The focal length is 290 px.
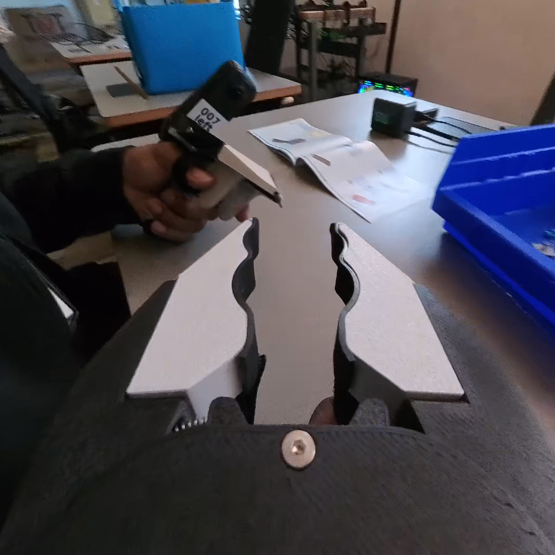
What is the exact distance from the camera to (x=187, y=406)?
67 millimetres

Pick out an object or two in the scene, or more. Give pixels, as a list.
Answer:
- grey-brown table [327,241]

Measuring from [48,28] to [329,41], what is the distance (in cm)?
486.5

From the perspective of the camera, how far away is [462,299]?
0.829 ft

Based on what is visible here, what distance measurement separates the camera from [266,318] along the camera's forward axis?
25.8 centimetres

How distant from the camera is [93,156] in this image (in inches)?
12.18

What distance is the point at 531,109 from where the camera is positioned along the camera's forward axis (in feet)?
6.43

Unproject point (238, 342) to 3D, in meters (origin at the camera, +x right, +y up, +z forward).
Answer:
(-0.009, -0.016, 0.077)

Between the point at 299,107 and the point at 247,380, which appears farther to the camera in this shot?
the point at 299,107

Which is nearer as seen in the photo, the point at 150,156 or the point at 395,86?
the point at 150,156

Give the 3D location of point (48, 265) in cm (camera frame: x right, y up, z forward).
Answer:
(-19.9, 1.3, 27.3)

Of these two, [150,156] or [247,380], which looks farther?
[150,156]

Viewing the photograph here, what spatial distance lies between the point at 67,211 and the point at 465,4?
10.487 ft

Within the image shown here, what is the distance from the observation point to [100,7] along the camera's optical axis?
179.89 inches

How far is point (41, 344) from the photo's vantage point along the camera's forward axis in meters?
0.21

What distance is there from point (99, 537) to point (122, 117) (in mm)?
1161

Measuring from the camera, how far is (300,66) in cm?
325.5

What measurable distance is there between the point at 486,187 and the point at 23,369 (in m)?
0.43
